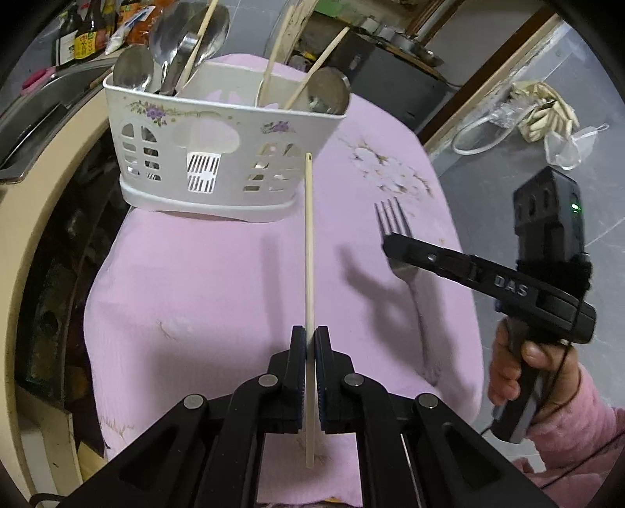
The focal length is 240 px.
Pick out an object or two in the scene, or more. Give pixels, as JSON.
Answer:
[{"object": "white flowered utensil caddy", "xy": [218, 156]}]

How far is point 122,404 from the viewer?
0.366ft

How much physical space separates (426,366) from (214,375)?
0.221 m

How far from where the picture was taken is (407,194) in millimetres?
365

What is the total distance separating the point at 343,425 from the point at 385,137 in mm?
513

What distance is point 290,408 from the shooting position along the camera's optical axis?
70 mm

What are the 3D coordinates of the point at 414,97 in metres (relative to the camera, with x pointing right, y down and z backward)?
(0.550, -0.908, -0.913)

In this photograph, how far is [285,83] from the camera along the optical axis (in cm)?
14.9

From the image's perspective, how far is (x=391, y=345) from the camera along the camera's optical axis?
22.6cm

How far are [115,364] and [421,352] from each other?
294 mm

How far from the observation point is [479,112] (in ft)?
1.967

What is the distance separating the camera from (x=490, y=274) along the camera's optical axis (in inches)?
4.01

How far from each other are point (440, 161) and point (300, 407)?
1.125 metres

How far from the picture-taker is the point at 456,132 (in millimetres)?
713

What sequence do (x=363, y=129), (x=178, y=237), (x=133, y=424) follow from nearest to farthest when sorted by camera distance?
(x=133, y=424)
(x=178, y=237)
(x=363, y=129)

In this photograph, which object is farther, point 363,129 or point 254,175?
point 363,129

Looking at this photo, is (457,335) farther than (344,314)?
Yes

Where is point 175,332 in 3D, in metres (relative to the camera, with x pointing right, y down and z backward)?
(-0.098, 0.045, -0.154)
